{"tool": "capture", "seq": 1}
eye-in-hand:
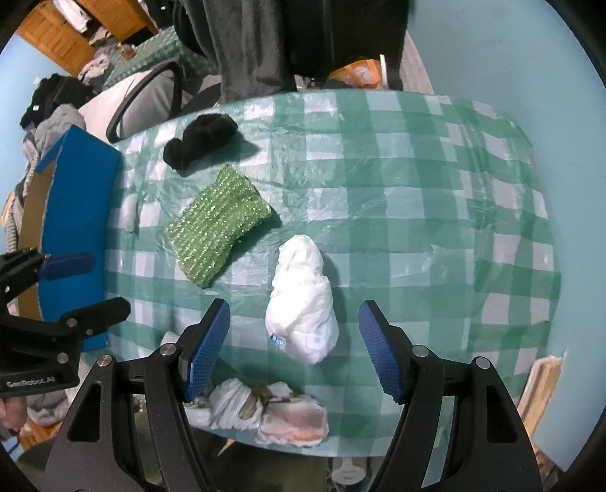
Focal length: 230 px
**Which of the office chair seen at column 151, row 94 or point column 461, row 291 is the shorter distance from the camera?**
Point column 461, row 291

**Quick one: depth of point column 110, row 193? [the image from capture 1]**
26.9 centimeters

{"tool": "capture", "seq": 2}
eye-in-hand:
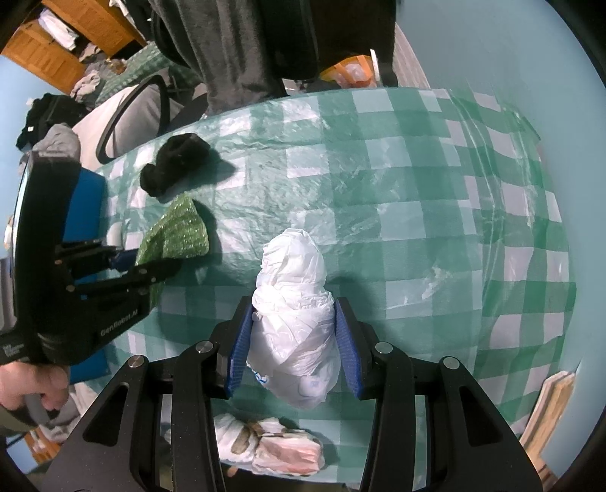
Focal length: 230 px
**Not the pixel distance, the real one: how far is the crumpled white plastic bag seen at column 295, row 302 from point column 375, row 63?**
71.6 centimeters

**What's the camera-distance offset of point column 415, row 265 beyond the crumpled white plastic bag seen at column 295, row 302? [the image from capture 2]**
5.2 centimeters

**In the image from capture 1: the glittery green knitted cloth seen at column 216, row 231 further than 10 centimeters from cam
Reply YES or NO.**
YES

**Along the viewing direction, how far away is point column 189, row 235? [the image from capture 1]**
21.1 centimeters

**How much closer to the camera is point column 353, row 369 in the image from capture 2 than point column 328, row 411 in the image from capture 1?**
10.1 centimeters

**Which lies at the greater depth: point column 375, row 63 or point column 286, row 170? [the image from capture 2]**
Point column 375, row 63

